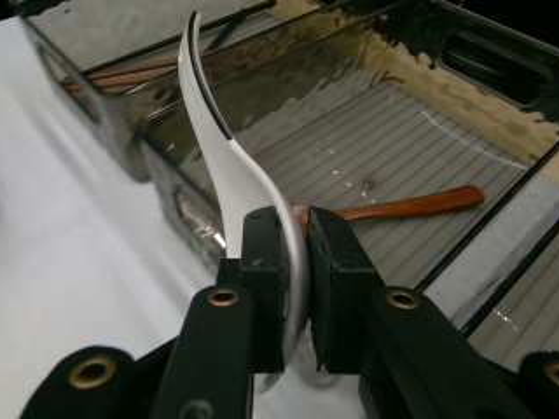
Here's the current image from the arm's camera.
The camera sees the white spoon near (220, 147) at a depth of 12 cm.
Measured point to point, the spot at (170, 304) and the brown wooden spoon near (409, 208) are 16 cm apart.
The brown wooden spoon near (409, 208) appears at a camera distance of 26 cm.
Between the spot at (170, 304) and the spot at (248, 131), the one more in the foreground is the spot at (170, 304).
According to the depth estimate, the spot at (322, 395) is 19 cm from the camera.
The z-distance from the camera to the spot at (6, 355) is 19 cm.
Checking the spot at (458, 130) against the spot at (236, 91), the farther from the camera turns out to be the spot at (458, 130).
